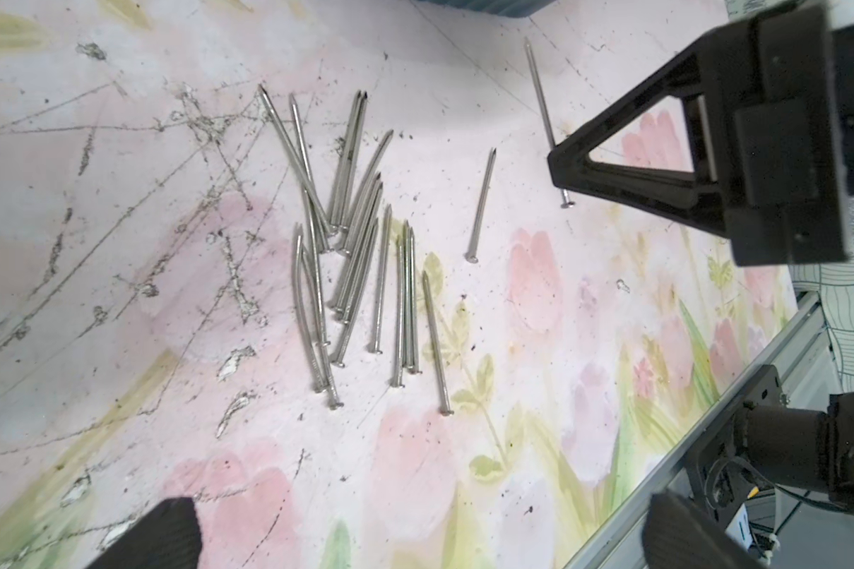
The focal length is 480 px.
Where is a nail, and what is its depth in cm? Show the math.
Position in the image: (470, 255)
Endpoints: (471, 262), (490, 151)
Span in the image = sqrt((490 - 471)^2 + (262 - 151)^2) = 113 px
Real span ≈ 7.1 cm
Depth = focal length * real span / span in the image = 480 * 7.1 / 113 = 30.2 cm
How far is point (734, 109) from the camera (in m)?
0.140
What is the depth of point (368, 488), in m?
0.234
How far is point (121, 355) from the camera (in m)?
0.182
